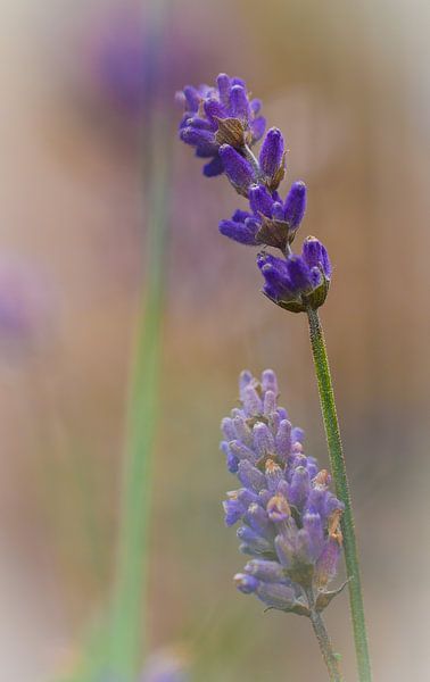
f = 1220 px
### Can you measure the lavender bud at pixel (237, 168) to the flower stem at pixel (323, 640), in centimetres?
7.9 centimetres

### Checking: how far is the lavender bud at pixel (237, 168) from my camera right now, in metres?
0.208 metres

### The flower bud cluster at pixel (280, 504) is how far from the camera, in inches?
7.8 inches

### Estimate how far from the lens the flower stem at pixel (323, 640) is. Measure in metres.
0.186 metres

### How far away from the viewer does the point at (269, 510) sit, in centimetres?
19.8 centimetres

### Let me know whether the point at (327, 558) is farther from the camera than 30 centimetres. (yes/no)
no

